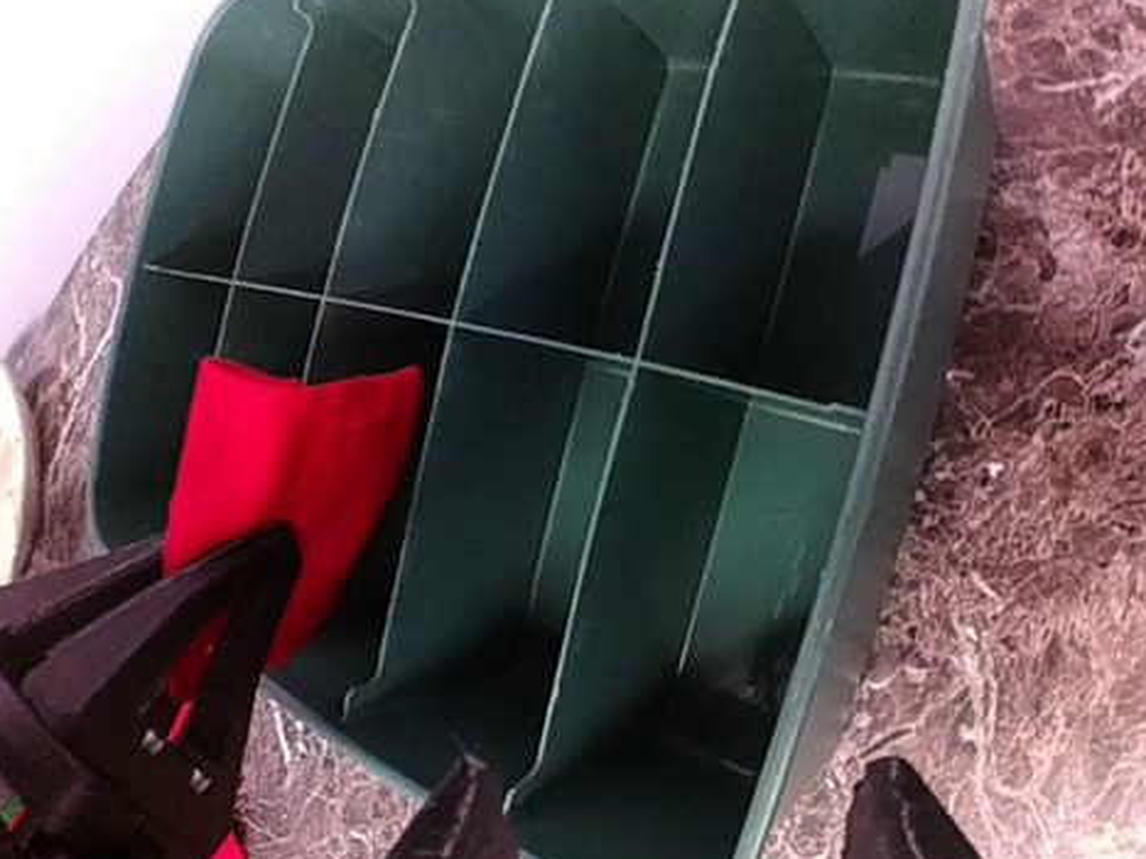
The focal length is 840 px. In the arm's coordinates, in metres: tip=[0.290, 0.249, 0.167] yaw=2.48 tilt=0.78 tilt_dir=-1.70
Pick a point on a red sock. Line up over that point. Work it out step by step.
Red sock: at (283, 450)
Where the gripper would land: (944, 638)
Offset right in the image ~ -0.119 m
Offset up in the image ~ 0.045 m
Image right, in the arm's axes = (cos(yaw), sin(yaw)) = (cos(2.48), sin(2.48)) = (-0.789, 0.614)
Image up, in the arm's axes = (-sin(yaw), cos(yaw)) = (-0.614, -0.789)
Move = offset right * image right + offset up * image up = -0.119 * (-0.789, 0.614) + 0.045 * (-0.614, -0.789) = (0.066, -0.109) m
Goal = tip + move = (0.290, 0.249) + (0.066, -0.109) = (0.356, 0.140) m
Distance to move = sqrt(0.066**2 + (-0.109)**2) = 0.127 m
Already lined up (within 0.02 m)? 0.127 >= 0.02, so no
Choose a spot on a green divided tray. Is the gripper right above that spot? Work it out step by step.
Green divided tray: at (636, 175)
Where the gripper would land: (944, 638)
Offset right in the image ~ -0.090 m
Offset up in the image ~ 0.144 m
Image right, in the arm's axes = (cos(yaw), sin(yaw)) = (cos(2.48), sin(2.48)) = (-0.789, 0.614)
Image up, in the arm's axes = (-sin(yaw), cos(yaw)) = (-0.614, -0.789)
Move = offset right * image right + offset up * image up = -0.090 * (-0.789, 0.614) + 0.144 * (-0.614, -0.789) = (-0.017, -0.169) m
Goal = tip + move = (0.290, 0.249) + (-0.017, -0.169) = (0.273, 0.080) m
Distance to move = sqrt((-0.017)**2 + (-0.169)**2) = 0.170 m
Lined up (within 0.02 m)? 0.170 >= 0.02, so no
